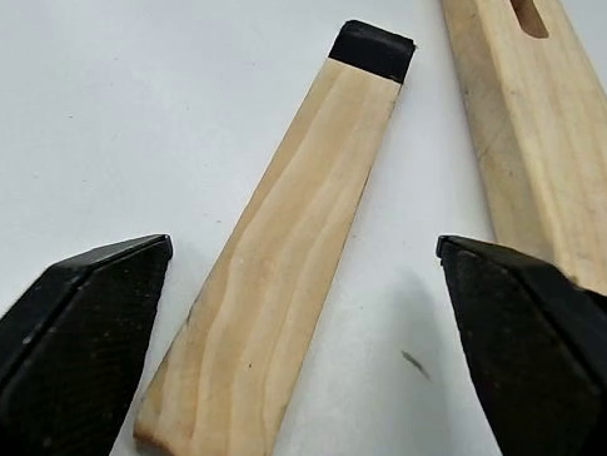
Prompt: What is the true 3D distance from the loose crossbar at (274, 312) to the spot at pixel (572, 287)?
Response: That's roughly 6.3 cm.

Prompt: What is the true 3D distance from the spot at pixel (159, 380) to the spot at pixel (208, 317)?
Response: That's roughly 1.8 cm.

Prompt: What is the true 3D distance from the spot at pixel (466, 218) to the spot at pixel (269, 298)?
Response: That's roughly 7.3 cm.

